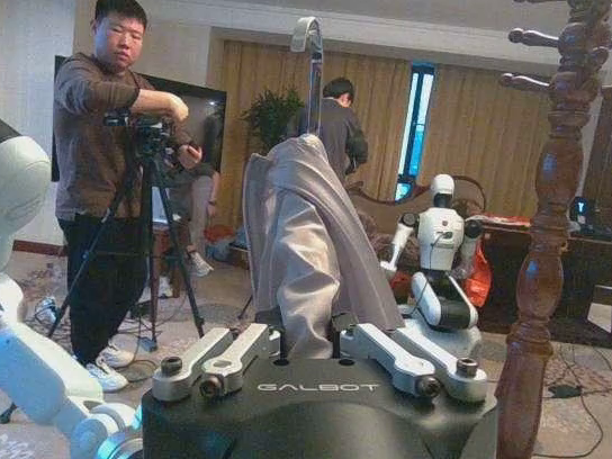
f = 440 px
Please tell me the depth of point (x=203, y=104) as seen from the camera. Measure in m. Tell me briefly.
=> The range from the camera to point (x=203, y=104) is 4.14 m.
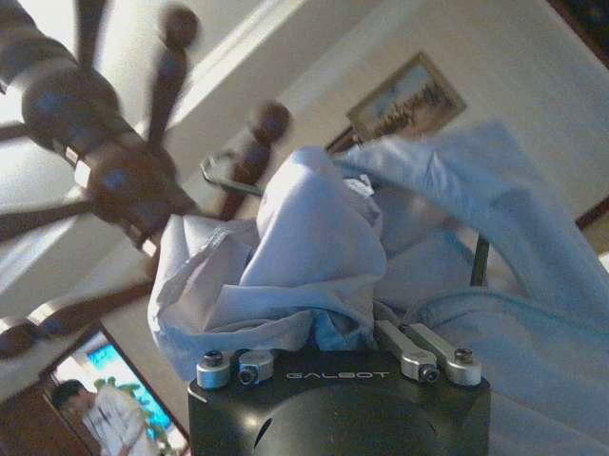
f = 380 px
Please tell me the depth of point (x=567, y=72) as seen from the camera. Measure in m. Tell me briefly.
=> The range from the camera to point (x=567, y=72) is 2.94 m.
